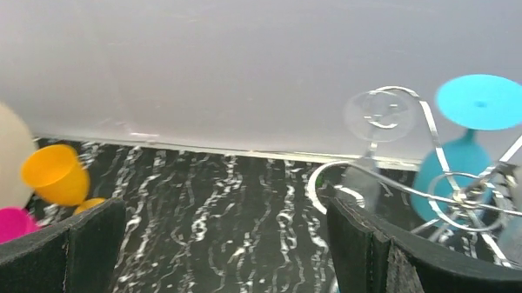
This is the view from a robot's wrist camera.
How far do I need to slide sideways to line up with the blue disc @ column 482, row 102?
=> right: 22.9cm
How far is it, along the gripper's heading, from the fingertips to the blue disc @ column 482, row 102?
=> about 15.7cm
